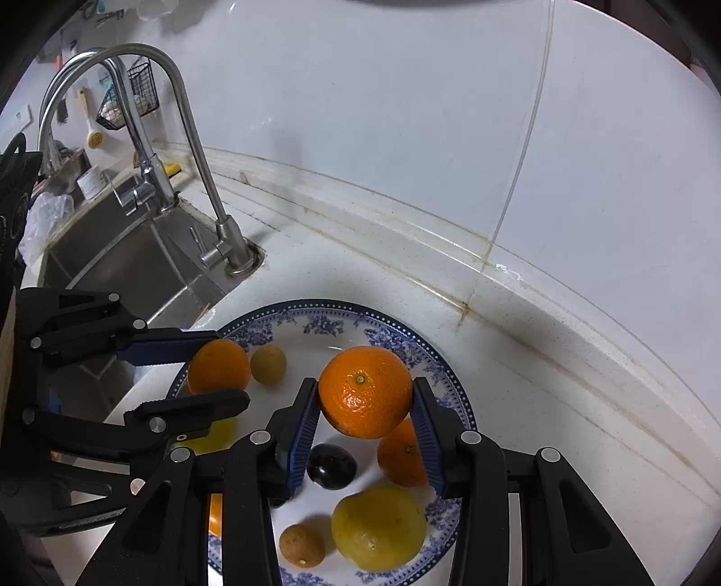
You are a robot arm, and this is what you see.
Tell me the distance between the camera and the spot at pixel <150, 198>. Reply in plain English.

Along the camera's viewing axis, the spot at pixel <150, 198> is 13.4 inches out.

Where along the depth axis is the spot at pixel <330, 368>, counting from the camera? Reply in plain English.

The distance between the lens and the spot at pixel <330, 368> is 4.4 inches.

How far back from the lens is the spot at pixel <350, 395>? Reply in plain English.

From the viewpoint of this photo, the spot at pixel <350, 395> is 4.0 inches away.

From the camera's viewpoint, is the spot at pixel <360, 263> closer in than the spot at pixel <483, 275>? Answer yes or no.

no

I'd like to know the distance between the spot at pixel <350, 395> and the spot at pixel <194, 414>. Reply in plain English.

Measured point to point, the spot at pixel <350, 395> and the spot at pixel <194, 414> are 2.6 inches apart.

